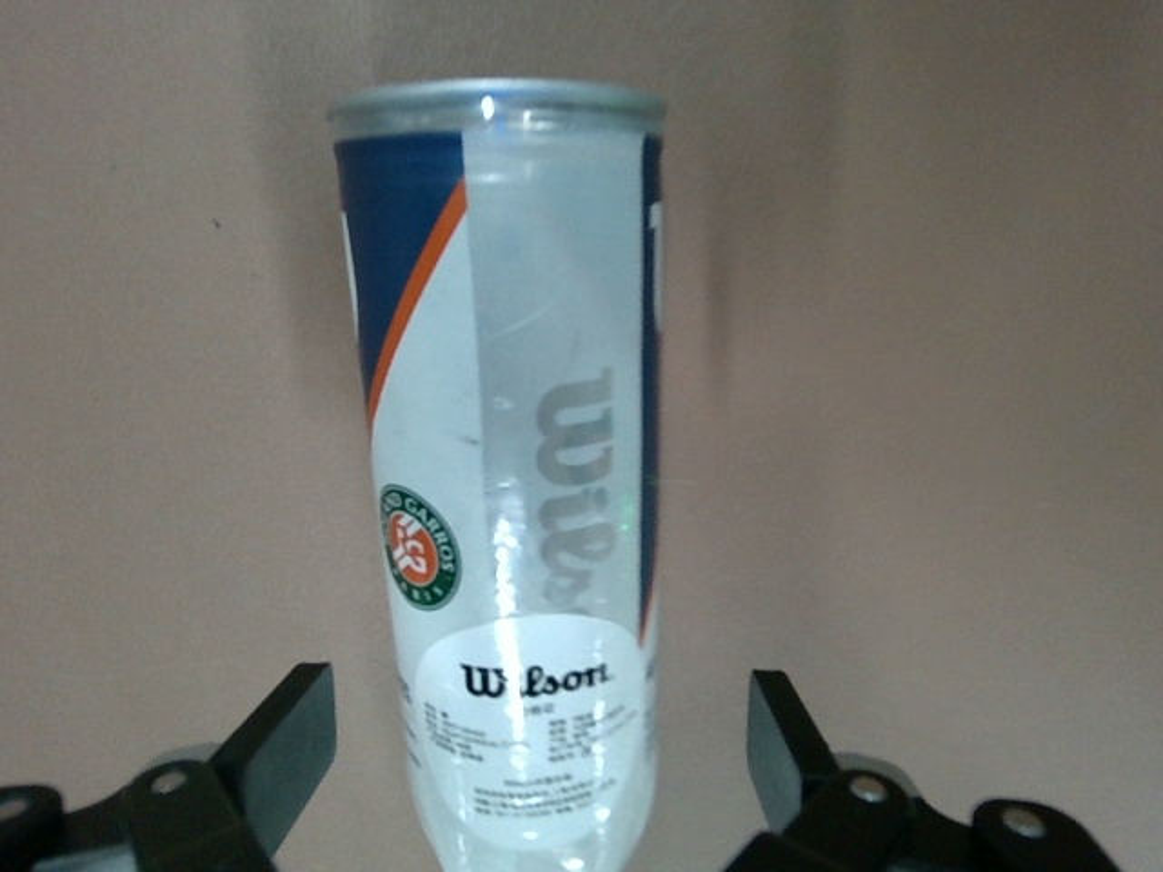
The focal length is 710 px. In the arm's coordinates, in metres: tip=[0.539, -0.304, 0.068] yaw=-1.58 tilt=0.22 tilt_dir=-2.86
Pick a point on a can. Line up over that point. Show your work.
Can: at (516, 456)
Going straight down, the gripper lands at: (542, 701)
Gap right in the picture ≈ -0.003 m
Gap up in the picture ≈ 0.063 m
Picture right, in the arm's axes = (cos(yaw), sin(yaw)) = (cos(-1.58), sin(-1.58)) = (-0.009, -1.000)
Picture up, in the arm's axes = (-sin(yaw), cos(yaw)) = (1.000, -0.009)
Move = gap right × picture right + gap up × picture up = -0.003 × (-0.009, -1.000) + 0.063 × (1.000, -0.009) = (0.063, 0.002) m
Goal = tip + move = (0.539, -0.304) + (0.063, 0.002) = (0.602, -0.302) m
Distance to move = √(0.063² + 0.002²) = 0.063 m
Lined up already (within 0.02 m)? 0.063 ≥ 0.02, so no
